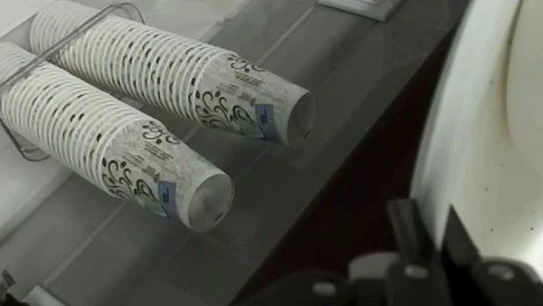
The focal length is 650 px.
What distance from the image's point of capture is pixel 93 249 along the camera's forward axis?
2.458 feet

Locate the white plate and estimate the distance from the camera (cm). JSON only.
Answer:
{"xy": [460, 123], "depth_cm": 14.9}

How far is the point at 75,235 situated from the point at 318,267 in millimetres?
558

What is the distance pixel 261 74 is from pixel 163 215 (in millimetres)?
183

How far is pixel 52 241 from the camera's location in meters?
0.769

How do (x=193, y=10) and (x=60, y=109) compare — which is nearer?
(x=60, y=109)

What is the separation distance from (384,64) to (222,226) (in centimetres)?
29.9

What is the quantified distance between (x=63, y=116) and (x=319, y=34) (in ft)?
1.234

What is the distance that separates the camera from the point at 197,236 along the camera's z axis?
0.727 m

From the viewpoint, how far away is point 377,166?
299 millimetres

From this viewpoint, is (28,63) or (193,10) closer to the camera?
(28,63)

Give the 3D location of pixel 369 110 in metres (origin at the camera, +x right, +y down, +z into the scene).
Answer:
(0.120, -0.051, 0.787)

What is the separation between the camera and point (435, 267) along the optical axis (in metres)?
0.131

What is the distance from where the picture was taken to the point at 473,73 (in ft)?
0.491

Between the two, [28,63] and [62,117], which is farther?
[28,63]

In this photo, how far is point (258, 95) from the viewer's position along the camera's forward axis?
2.180ft

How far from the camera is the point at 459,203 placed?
0.175 m

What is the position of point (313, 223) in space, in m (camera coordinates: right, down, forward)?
(0.019, 0.031, 0.286)
